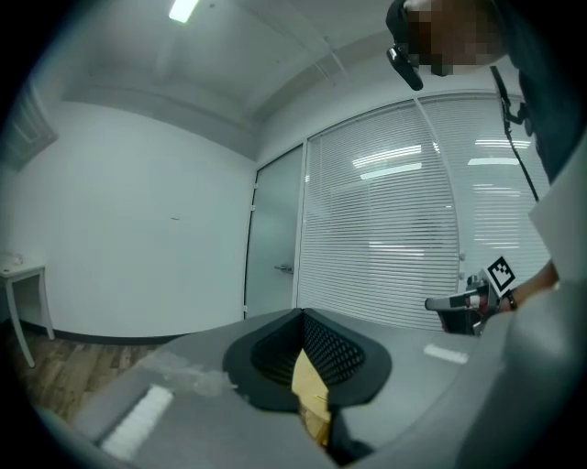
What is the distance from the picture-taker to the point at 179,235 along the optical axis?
4.039 ft

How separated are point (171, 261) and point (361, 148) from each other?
2.078m

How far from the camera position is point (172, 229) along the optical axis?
46.56 inches

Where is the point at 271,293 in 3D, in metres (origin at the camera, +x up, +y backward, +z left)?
(-0.603, -1.362, 0.259)

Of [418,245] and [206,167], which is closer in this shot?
[418,245]

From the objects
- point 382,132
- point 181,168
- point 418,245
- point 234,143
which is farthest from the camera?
point 234,143

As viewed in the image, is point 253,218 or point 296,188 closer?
point 296,188

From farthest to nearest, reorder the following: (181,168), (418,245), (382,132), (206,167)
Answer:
(206,167) → (181,168) → (382,132) → (418,245)

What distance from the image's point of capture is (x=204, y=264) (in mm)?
1407

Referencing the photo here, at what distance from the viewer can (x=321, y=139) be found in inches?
47.29

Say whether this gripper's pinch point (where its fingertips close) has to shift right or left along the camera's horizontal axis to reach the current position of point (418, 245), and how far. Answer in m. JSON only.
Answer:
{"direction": "right", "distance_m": 0.677}

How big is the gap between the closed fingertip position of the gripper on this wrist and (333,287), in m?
0.914

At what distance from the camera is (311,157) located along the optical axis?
1.256m

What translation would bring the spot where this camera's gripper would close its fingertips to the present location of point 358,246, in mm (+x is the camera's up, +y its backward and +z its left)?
(-20, -753, -401)

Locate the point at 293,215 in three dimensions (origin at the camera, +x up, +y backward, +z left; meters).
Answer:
(0.188, -1.286, 0.019)

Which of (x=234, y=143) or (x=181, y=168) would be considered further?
(x=234, y=143)

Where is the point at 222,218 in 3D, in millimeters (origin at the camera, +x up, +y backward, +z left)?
(214, -1584, 908)

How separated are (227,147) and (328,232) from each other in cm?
181.0

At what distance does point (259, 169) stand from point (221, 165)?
1.752 feet

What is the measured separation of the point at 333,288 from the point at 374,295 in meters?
0.286

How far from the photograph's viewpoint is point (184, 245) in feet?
4.160

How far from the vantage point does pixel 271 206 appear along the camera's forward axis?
155.7cm

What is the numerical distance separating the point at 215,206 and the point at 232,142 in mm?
1023

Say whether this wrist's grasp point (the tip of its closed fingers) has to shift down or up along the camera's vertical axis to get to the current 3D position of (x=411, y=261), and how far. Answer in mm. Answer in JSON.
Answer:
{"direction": "down", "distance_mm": 92}

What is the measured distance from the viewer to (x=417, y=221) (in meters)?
0.639

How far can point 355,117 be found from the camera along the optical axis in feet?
3.073

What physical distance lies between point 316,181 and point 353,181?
33.9 centimetres
